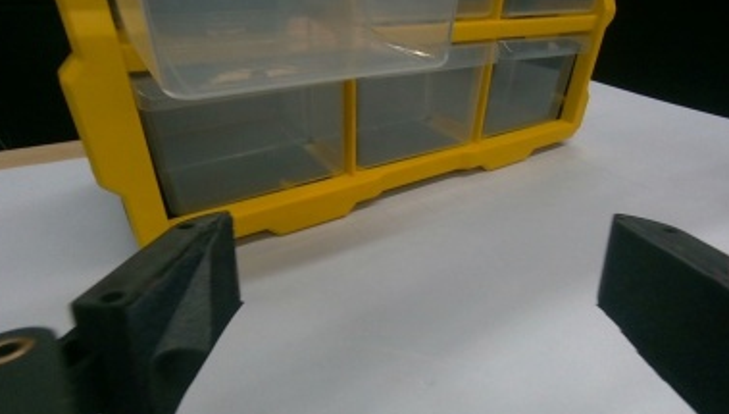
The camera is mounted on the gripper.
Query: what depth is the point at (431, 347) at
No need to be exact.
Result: Its depth is about 20 cm.
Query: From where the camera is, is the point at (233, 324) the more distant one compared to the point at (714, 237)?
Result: No
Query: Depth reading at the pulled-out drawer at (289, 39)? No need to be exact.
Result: Roughly 17 cm.
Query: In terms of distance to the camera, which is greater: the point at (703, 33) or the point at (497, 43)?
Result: The point at (703, 33) is farther.
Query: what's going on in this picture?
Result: a robot gripper's dark jaws are open over a white surface, facing a yellow cabinet of clear drawers with one pulled out.
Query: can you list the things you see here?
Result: a yellow storage cabinet with see-through drawers, a white tabletop and two dark gripper jaws.
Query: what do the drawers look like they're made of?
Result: clear plastic
